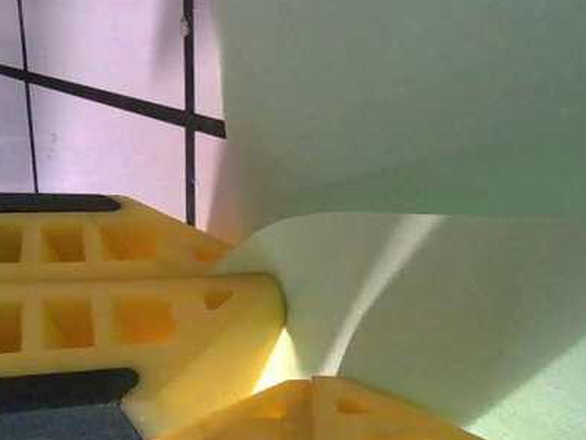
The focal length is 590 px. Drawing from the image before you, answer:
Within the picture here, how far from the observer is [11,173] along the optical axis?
0.232 m

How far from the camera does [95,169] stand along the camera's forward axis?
6.92 inches

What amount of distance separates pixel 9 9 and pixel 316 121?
0.152 meters

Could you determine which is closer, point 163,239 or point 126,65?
point 163,239

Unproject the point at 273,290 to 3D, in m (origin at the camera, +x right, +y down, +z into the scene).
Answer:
(-0.004, 0.013, 0.112)

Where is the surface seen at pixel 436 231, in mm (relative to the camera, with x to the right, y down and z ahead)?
(21, 2, 85)

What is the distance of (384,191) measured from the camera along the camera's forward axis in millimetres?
97

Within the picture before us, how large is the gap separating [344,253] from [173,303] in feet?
0.104

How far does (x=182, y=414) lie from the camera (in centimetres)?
9.4

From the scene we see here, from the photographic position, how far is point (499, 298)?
0.080 m

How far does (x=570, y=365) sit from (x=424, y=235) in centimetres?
2.7

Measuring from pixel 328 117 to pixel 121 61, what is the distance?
75mm

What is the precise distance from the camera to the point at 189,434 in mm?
74

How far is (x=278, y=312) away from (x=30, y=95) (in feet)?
0.459

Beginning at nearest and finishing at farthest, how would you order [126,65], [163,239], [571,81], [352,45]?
[571,81] → [352,45] → [163,239] → [126,65]

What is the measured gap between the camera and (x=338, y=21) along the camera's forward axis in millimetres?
96

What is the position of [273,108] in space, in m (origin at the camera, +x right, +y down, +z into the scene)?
(-0.004, -0.021, 0.111)

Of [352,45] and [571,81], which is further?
[352,45]

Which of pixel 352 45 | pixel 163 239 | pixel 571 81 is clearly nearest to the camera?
pixel 571 81

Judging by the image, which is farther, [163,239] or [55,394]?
[163,239]

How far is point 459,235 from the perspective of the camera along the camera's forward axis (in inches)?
3.26

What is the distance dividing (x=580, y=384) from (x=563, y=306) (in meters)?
0.013

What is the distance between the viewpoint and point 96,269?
0.107 meters
